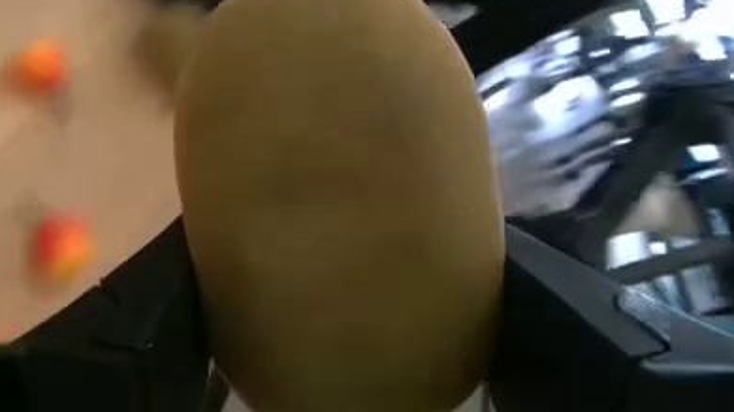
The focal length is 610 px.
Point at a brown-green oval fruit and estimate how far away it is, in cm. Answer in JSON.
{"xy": [334, 194], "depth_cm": 7.8}
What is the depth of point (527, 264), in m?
0.081
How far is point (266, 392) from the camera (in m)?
0.082
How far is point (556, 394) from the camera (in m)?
0.071
